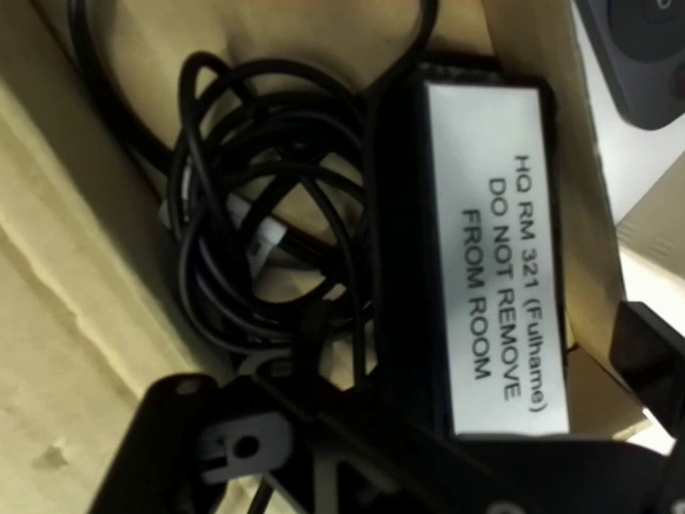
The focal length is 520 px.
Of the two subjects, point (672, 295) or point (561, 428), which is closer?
point (561, 428)

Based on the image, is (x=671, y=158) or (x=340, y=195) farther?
(x=671, y=158)

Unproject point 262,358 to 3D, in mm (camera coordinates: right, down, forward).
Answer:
(-23, 29, 151)

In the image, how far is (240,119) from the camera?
14.7 cm

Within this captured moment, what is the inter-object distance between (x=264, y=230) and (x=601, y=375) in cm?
13.9

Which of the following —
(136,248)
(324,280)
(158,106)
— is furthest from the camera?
(324,280)

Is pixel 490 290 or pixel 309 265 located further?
pixel 309 265

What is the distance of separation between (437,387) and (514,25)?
0.335ft

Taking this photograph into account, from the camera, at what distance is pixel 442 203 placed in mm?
127

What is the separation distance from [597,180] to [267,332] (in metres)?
0.102

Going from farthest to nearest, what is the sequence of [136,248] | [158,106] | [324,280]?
[324,280] → [158,106] → [136,248]

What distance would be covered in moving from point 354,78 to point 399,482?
11.8 cm

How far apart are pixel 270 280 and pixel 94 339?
6.4cm

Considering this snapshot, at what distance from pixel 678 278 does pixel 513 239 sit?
0.247ft

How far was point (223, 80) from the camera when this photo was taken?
14.2 centimetres

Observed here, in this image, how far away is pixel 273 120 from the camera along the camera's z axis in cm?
14.8

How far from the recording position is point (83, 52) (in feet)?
0.448

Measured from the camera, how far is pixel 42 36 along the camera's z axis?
13.1 cm

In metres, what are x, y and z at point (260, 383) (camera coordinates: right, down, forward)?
(-0.017, 0.027, 0.113)

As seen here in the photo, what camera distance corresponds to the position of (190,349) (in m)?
0.132

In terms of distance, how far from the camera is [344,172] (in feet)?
0.538

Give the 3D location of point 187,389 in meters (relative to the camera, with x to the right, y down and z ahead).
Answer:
(-0.031, 0.027, 0.107)

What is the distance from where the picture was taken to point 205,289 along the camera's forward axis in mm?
143
